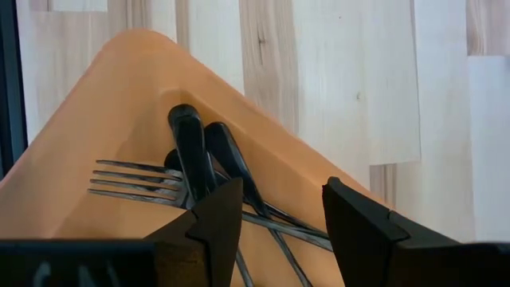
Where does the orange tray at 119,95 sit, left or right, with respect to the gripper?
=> Left.
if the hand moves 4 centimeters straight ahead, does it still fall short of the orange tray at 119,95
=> Yes.
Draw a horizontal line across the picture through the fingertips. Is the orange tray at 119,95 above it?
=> Yes.
